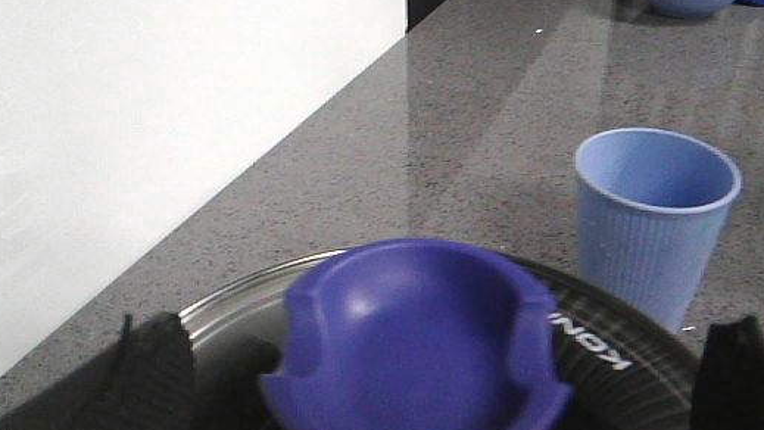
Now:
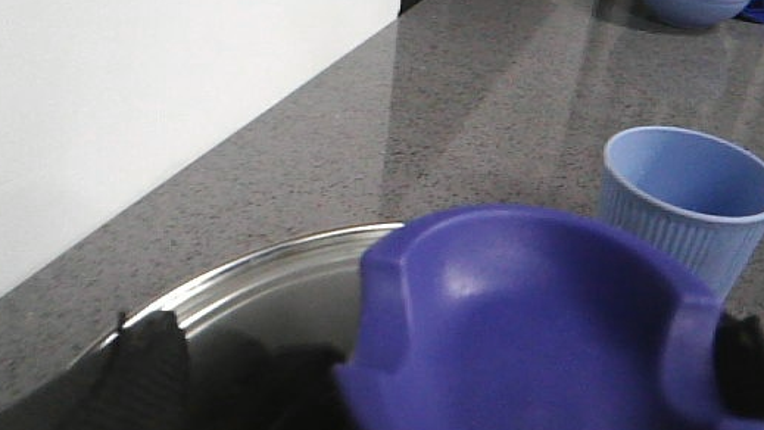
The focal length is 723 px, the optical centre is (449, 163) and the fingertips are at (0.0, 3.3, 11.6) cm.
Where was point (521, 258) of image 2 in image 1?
[411, 280]
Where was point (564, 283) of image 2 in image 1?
[442, 296]
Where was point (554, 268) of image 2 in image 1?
[435, 285]
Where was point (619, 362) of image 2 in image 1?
[477, 351]
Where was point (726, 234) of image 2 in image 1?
[685, 223]
